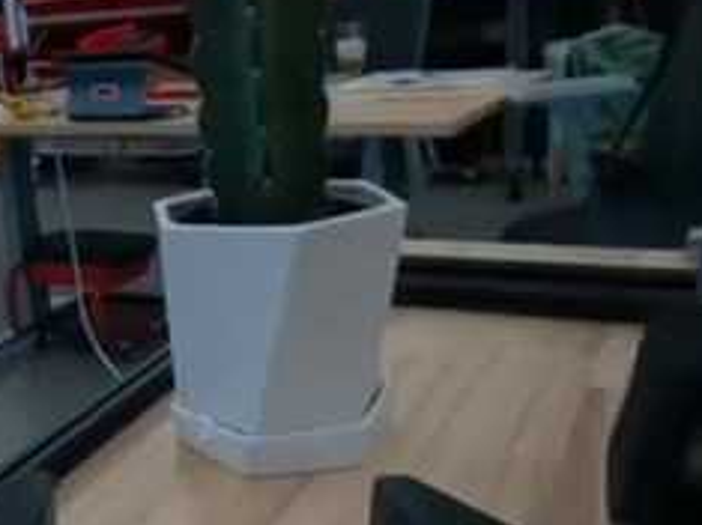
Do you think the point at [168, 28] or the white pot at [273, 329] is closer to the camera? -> The white pot at [273, 329], by the look of it.
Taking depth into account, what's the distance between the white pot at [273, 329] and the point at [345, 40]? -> About 2579 millimeters.
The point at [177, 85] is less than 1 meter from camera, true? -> nope
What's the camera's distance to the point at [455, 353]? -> Approximately 701 millimeters.
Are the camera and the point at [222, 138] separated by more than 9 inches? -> yep
